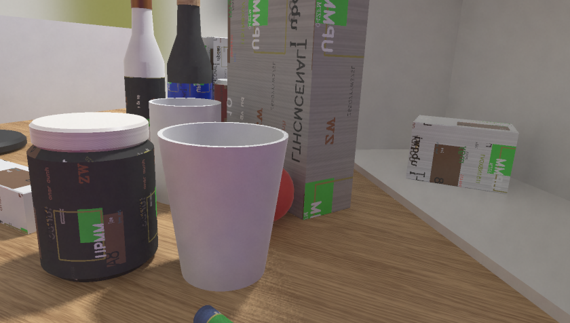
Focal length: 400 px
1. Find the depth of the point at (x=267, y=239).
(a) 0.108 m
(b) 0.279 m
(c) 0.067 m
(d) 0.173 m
(b)
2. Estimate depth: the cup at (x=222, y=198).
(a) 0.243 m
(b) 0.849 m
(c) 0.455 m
(a)
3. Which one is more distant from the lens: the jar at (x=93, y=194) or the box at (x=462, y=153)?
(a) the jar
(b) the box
(b)
